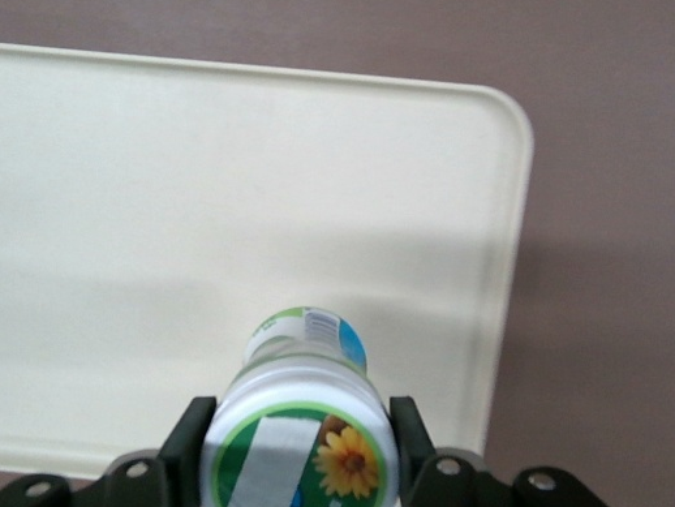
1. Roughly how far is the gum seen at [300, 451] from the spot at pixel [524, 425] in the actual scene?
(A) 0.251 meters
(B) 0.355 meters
(A) 0.251 meters
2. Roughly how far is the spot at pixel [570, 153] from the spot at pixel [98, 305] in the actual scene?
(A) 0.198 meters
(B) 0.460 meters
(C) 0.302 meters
(C) 0.302 meters
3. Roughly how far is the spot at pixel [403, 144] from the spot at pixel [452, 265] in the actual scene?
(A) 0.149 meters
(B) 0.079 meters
(B) 0.079 meters
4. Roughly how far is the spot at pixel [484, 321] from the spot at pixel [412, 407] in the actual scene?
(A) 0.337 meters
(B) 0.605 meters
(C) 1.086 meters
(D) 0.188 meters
(D) 0.188 meters
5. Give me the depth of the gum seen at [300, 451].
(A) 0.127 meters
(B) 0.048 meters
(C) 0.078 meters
(A) 0.127 meters
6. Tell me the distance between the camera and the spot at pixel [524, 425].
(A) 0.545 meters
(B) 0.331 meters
(B) 0.331 meters
